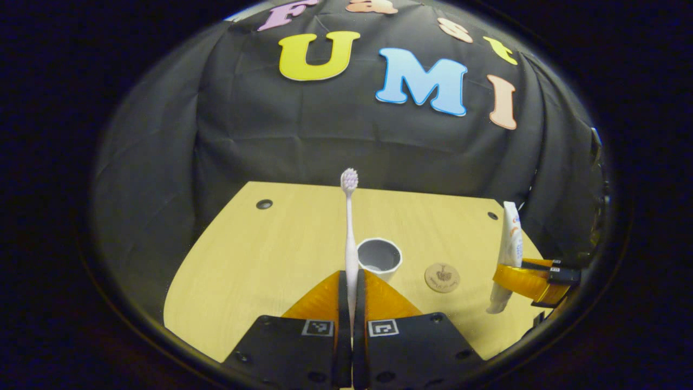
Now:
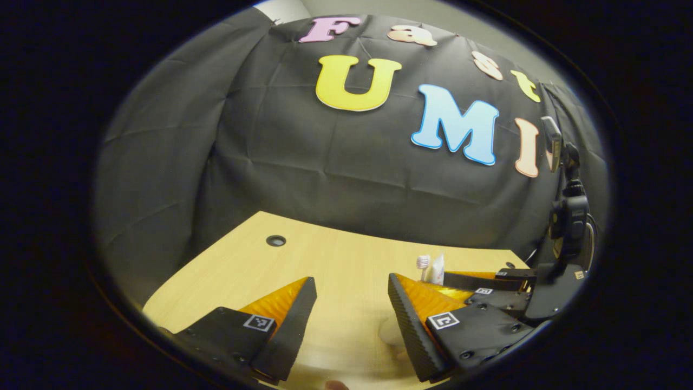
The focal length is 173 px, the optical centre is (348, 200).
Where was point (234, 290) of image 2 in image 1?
[235, 255]
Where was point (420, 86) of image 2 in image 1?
[381, 50]
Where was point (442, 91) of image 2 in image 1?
[404, 52]
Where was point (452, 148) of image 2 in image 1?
[418, 101]
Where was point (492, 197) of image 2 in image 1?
[468, 147]
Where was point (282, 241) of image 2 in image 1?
[270, 204]
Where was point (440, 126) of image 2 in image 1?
[404, 83]
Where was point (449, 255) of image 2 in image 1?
[426, 203]
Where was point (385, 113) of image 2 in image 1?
[348, 77]
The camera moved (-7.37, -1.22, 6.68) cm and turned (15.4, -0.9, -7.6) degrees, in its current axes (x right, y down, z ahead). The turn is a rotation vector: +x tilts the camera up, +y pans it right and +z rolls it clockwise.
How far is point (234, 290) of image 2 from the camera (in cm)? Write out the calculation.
Match in image 1: (235, 255)
Lens distortion: too large to triangulate
Depth: about 26.4 cm
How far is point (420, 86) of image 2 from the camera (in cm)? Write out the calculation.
Match in image 1: (381, 50)
Lens distortion: too large to triangulate
Depth: about 50.1 cm
